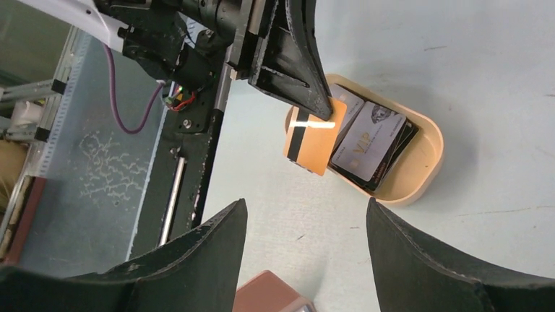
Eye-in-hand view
what length is the white credit card at (x=373, y=131)
I need it in mm. A rough figure will do.
It comes to about 85 mm.

I'd like to know the width of the white credit card at (x=373, y=131). I need it in mm. A rough figure will do.
Maybe 53 mm.

From this vantage point, how far off is the card holder at (x=413, y=171) in mm? A rough figure will do.
Roughly 349 mm.

